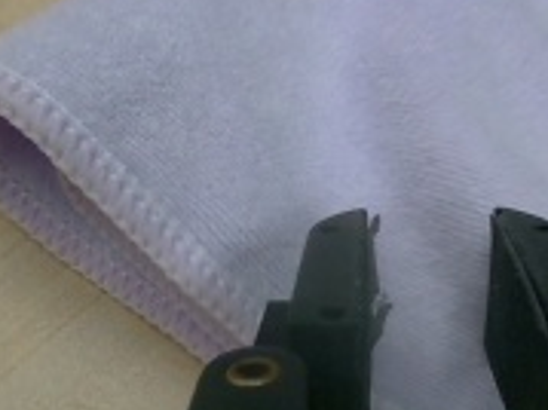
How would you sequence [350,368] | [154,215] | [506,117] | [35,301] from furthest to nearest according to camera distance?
[506,117], [35,301], [154,215], [350,368]

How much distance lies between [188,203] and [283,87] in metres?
0.035

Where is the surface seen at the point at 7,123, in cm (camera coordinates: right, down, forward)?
(-3.8, -1.2, 10.3)

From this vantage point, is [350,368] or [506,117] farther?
[506,117]

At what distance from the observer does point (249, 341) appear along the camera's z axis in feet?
0.311

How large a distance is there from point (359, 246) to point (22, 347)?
62 millimetres

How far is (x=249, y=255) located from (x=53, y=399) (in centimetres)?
4.2

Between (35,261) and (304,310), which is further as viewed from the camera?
(35,261)

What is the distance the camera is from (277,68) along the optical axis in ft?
0.411

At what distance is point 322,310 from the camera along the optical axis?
76mm

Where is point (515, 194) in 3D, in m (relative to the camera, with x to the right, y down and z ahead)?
(0.047, -0.002, 0.125)

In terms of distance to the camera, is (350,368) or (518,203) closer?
(350,368)

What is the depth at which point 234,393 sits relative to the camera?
0.066 m

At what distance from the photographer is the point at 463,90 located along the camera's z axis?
14.1 centimetres

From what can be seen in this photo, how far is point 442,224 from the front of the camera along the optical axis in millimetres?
114

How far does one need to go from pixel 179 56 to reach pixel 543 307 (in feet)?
0.233

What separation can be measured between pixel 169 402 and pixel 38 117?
5.0cm

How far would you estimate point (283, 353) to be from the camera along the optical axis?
7.1 centimetres

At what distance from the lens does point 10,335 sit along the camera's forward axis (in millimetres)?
117

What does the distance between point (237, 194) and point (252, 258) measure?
11mm

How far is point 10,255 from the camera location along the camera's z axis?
12.3 cm

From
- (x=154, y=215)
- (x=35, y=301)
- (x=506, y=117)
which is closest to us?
(x=154, y=215)

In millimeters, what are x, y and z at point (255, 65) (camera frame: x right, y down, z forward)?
(-3, -25, 123)
